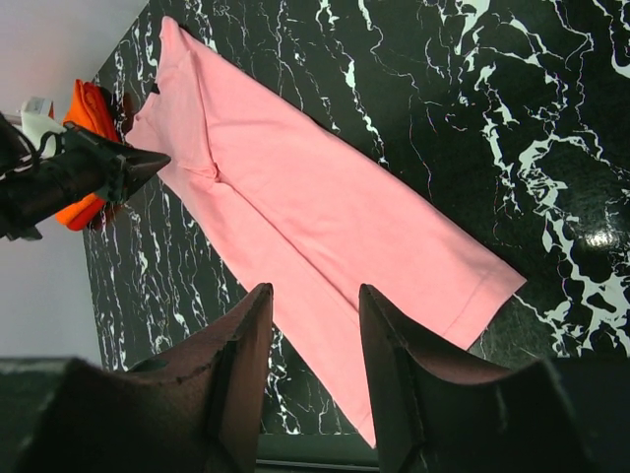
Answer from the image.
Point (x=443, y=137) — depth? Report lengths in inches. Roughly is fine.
13 in
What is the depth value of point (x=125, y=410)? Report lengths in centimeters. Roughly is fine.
4 cm
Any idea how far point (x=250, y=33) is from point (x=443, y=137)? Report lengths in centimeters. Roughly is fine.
30 cm
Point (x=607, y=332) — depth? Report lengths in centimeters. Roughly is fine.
27 cm
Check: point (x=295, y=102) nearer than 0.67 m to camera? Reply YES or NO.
YES
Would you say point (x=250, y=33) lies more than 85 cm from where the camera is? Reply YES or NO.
NO
